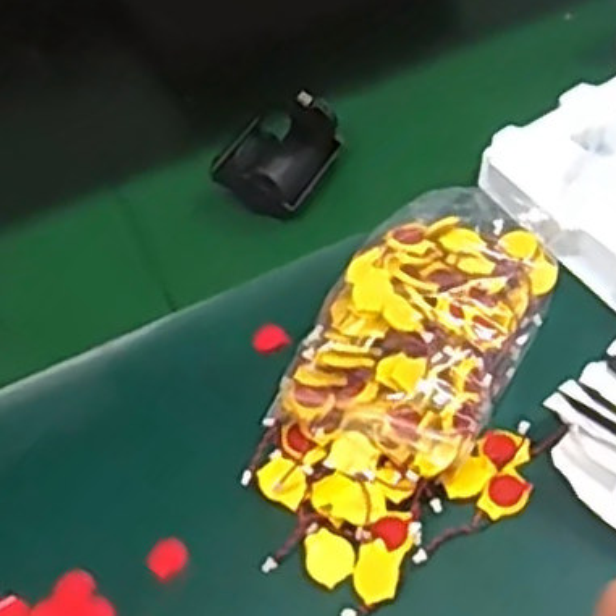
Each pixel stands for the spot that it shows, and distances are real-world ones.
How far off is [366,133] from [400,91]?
0.147 ft

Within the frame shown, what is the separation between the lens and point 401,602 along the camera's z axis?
1.421 ft

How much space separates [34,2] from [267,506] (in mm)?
447

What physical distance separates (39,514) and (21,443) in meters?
0.038

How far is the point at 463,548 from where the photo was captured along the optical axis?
44.2 centimetres

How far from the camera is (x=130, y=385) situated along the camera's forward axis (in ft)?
1.684

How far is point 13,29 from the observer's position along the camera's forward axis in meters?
0.731

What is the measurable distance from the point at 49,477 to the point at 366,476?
0.484 ft

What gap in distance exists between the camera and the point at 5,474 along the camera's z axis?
50.0 centimetres

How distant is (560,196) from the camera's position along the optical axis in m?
0.538

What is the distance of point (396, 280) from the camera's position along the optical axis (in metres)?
0.496

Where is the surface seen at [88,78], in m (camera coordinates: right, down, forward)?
(-0.153, -0.163, 0.722)

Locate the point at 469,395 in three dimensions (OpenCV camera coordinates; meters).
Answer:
(0.075, 0.040, 0.464)

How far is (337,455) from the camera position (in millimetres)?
469

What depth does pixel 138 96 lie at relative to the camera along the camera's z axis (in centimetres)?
71.7

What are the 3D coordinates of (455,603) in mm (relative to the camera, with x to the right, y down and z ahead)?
(63, 122, 430)

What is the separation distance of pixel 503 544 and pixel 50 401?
226 mm
